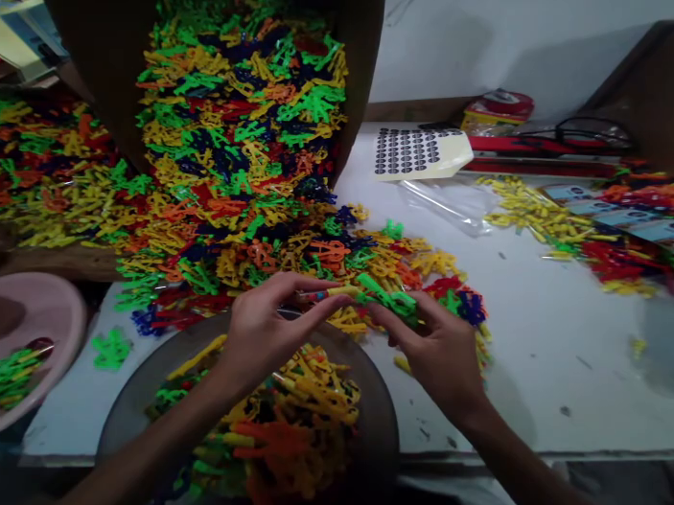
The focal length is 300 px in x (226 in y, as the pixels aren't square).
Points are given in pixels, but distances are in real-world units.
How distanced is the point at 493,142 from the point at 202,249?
0.873m

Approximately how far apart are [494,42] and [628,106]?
482 millimetres

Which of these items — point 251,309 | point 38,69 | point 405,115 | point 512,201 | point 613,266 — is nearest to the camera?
point 251,309

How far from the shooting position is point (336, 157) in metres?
0.697

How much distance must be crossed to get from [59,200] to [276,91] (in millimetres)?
598

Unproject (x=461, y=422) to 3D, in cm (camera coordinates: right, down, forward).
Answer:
(9.4, 17.3, 27.6)

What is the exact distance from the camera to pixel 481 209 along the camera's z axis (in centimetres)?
78.7

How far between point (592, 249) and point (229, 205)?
0.791m

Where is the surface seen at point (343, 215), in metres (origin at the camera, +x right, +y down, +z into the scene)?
(0.015, -0.124, 0.740)

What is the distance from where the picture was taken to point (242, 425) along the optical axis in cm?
36.8

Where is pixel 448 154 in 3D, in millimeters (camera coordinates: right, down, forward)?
(311, -369, 847)

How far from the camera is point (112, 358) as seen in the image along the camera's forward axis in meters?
0.482

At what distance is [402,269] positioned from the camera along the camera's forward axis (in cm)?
64.2

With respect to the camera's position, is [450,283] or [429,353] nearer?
[429,353]

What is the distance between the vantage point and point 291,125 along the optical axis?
25.17 inches

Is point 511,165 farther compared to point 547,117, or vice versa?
point 547,117

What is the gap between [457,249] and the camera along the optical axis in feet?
2.335

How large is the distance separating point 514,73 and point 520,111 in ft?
0.669

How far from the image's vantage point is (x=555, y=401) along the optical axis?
53.7cm

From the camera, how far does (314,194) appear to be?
74.6cm

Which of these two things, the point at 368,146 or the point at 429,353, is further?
the point at 368,146

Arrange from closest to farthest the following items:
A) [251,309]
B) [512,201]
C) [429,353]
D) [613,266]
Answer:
[251,309] < [429,353] < [613,266] < [512,201]

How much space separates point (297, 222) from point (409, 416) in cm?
45.7
